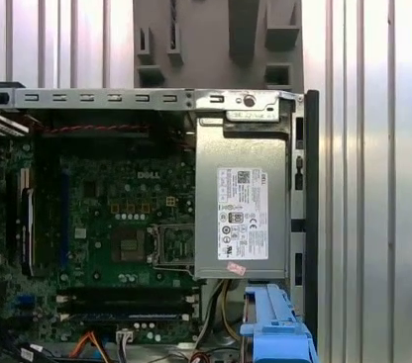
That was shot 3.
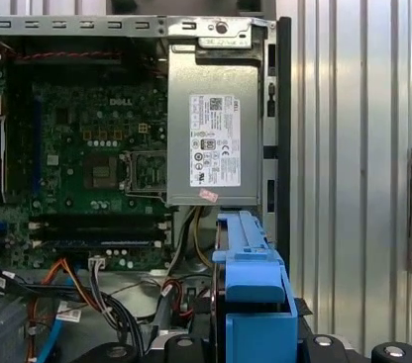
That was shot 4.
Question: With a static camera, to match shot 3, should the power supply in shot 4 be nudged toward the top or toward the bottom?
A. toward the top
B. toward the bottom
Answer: B

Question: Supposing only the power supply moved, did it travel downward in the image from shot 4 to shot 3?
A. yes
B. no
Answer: A

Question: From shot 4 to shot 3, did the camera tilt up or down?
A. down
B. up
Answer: B

